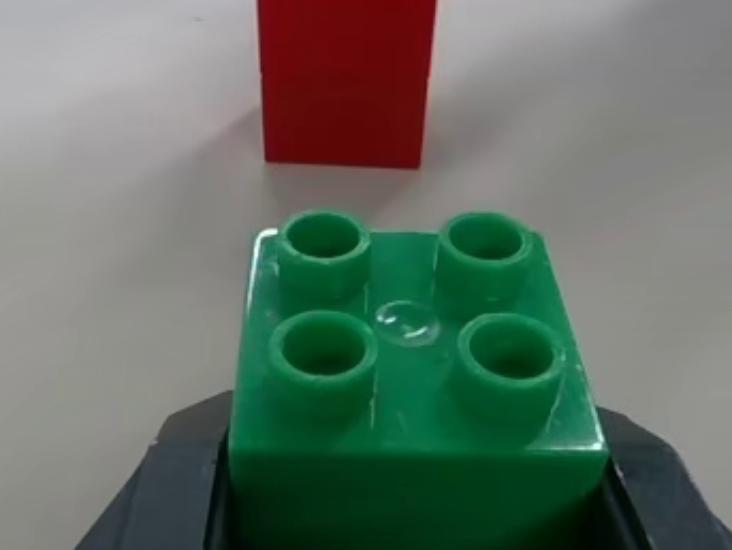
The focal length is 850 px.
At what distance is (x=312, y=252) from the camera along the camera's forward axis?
0.296 feet

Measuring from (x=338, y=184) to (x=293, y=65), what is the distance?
2.6cm

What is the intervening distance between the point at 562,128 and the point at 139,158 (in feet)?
0.307

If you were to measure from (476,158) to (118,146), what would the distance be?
0.078 m

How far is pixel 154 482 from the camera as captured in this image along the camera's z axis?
6.9 centimetres

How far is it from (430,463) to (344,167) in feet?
0.399

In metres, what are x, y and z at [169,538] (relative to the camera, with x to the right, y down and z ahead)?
(-0.015, 0.020, 0.063)

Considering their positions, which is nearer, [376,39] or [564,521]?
[564,521]

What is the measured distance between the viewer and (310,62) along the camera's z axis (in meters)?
0.170

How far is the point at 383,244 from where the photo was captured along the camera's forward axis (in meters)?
0.095

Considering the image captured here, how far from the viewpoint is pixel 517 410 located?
70mm

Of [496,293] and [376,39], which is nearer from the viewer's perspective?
[496,293]

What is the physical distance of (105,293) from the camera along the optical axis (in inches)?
5.89

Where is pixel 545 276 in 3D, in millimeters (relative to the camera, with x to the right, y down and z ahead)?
(19, 0, 89)

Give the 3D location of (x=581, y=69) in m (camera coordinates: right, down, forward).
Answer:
(0.052, -0.050, 0.214)

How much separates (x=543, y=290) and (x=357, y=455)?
0.029 m

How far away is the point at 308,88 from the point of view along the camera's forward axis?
0.569 feet

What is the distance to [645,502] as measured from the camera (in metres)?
0.069

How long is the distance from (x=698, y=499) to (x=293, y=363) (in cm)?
3.7

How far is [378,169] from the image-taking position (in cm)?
18.4

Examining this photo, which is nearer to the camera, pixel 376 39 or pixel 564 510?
pixel 564 510
